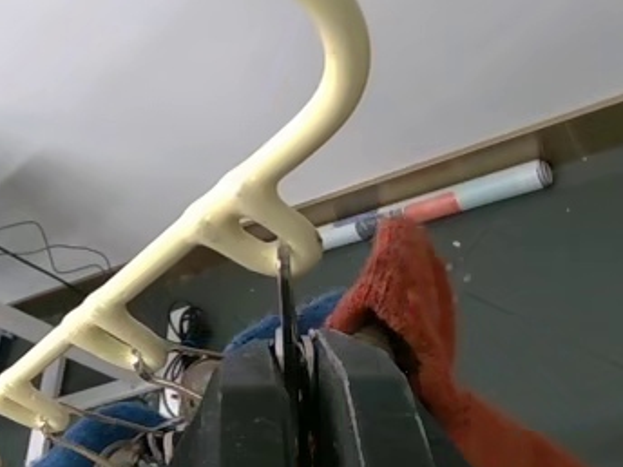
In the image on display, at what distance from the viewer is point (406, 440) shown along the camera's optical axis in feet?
0.24

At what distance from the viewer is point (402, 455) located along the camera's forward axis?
0.229 ft

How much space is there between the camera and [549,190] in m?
1.10

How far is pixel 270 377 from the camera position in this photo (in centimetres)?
8.1

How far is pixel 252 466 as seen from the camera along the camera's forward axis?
0.07 m

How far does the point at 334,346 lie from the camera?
91 millimetres

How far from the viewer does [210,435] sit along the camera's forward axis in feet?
0.24

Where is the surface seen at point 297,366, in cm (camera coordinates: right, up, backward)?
(-0.2, -1.9, -9.9)

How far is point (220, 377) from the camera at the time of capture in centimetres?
8.2

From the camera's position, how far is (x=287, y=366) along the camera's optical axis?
0.318 ft

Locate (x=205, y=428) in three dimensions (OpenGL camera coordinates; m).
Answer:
(-0.011, -0.021, -0.074)
